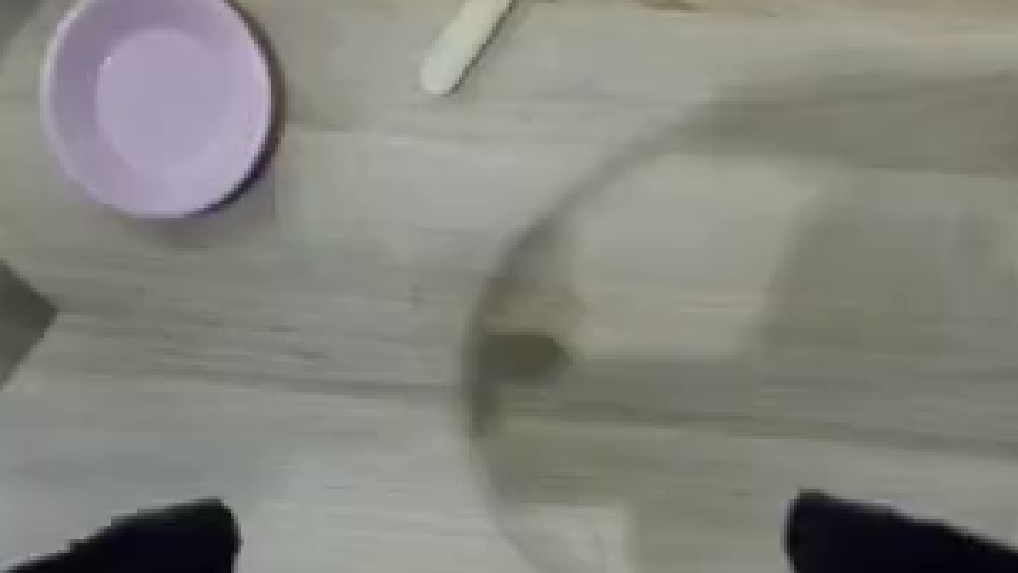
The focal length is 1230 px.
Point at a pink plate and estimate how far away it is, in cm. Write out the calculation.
Pixel: (162, 95)
Edge pixels: (45, 97), (272, 97)
Size in the image = 272 − 45 = 227 px
Real size ≈ 7.8 cm
Distance = focal length × real size / size in the image = 1230 × 7.8 / 227 = 42.3 cm
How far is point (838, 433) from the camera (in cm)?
41.5
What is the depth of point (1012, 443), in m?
0.409
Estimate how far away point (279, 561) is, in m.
0.443
